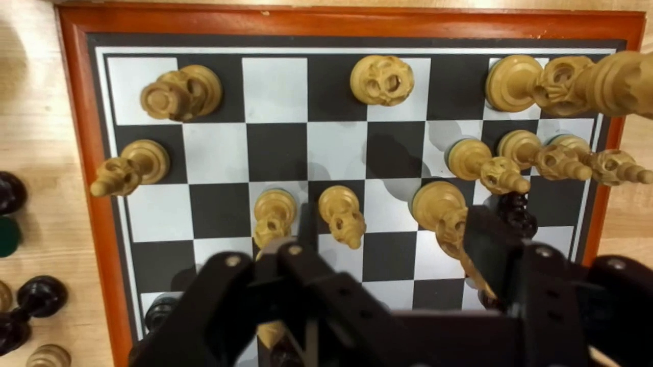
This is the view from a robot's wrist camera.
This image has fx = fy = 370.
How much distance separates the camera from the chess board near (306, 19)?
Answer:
22.9 centimetres
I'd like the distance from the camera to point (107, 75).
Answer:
22.6 centimetres
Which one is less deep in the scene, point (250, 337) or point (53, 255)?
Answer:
Point (250, 337)
